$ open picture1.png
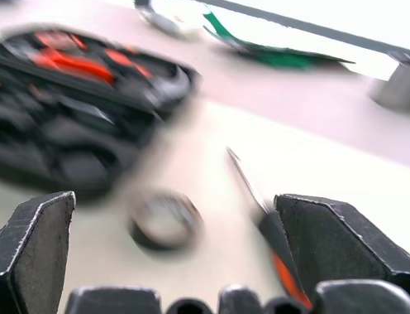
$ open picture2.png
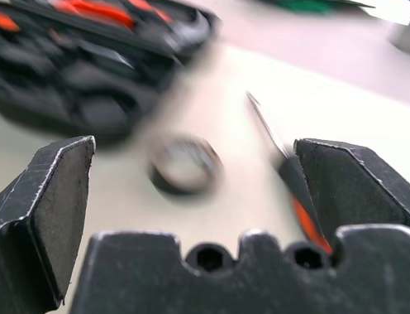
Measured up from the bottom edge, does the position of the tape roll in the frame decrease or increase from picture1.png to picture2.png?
increase
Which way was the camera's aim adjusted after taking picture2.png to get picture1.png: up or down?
up
